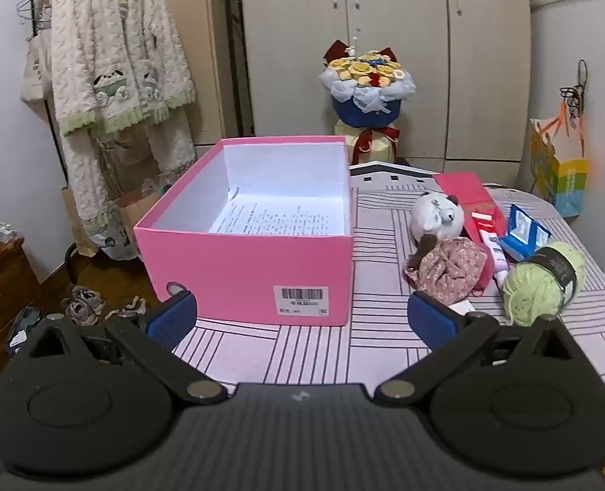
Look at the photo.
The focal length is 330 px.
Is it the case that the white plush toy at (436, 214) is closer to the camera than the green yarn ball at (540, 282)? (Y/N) N.
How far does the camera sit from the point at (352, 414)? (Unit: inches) 2.2
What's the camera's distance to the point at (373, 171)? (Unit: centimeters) 65.4
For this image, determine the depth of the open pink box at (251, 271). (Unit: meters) 0.291
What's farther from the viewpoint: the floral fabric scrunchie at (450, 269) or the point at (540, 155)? point at (540, 155)
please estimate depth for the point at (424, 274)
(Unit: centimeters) 33.3
